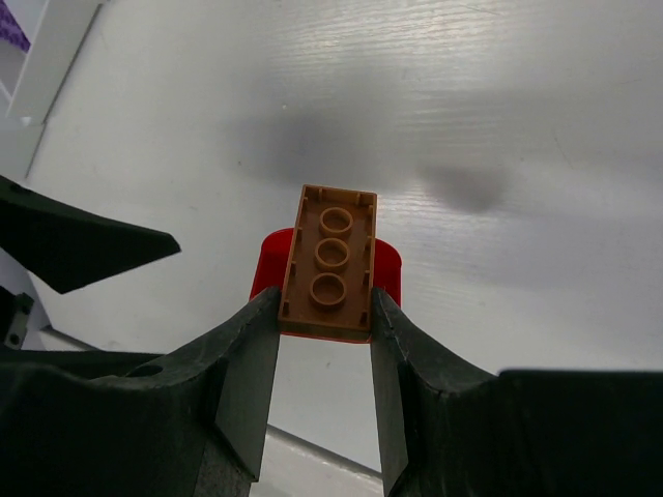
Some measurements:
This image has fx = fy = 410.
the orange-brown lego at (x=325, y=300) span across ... 3 cm.
